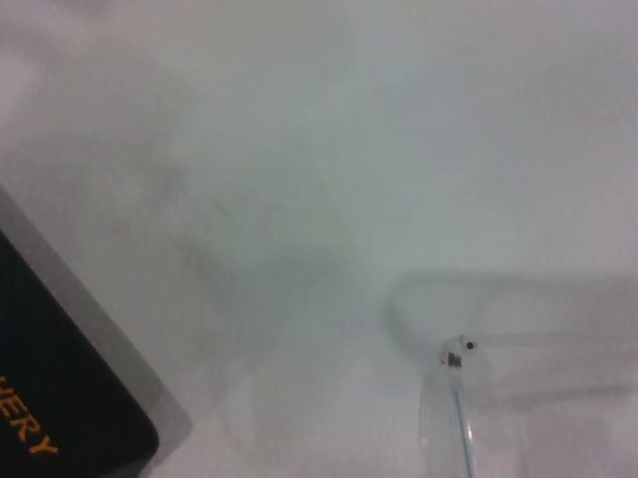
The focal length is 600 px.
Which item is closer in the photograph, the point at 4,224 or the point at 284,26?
the point at 4,224

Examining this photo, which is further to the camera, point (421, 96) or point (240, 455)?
point (421, 96)

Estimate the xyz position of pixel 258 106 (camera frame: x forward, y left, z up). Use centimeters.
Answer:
(27.5, 3.0, 6.1)

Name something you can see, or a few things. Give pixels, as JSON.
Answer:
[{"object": "glasses", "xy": [459, 398]}]

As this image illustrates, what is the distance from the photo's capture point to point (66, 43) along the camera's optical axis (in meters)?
0.283

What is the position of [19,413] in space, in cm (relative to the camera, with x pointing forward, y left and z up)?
(15.0, 7.6, -4.3)

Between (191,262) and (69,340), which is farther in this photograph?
(191,262)

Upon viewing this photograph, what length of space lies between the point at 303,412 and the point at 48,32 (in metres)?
0.212

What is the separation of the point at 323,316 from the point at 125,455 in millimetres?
90

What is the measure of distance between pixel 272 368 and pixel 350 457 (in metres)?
0.041

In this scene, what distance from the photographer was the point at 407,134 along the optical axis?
0.906 feet

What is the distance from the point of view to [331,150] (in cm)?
26.7

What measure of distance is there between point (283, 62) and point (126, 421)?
181 millimetres

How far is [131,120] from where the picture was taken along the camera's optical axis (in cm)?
26.6

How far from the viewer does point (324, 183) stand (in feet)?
0.847

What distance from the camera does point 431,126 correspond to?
10.96 inches

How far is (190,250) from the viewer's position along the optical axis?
0.239 m

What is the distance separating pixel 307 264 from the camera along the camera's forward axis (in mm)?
241
